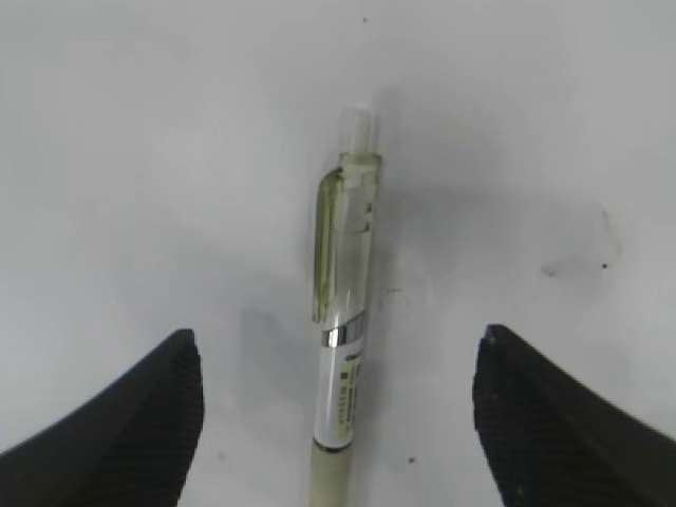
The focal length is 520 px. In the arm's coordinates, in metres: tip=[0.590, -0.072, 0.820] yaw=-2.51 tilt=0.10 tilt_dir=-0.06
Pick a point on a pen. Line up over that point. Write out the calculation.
Pen: at (349, 190)
Going straight down, the gripper lands at: (339, 303)
Error right in the image ≈ 0.002 m
Error up in the image ≈ 0.030 m
Image right, in the arm's axes = (cos(yaw), sin(yaw)) = (cos(-2.51), sin(-2.51)) = (-0.807, -0.590)
Image up, in the arm's axes = (-sin(yaw), cos(yaw)) = (0.590, -0.807)
Move = error right × image right + error up × image up = 0.002 × (-0.807, -0.590) + 0.030 × (0.590, -0.807) = (0.016, -0.025) m
Goal = tip + move = (0.590, -0.072) + (0.016, -0.025) = (0.606, -0.097) m
Distance to move = √(0.016² + (-0.025)²) = 0.030 m
Lined up already (within 0.02 m)? 0.030 ≥ 0.02, so no
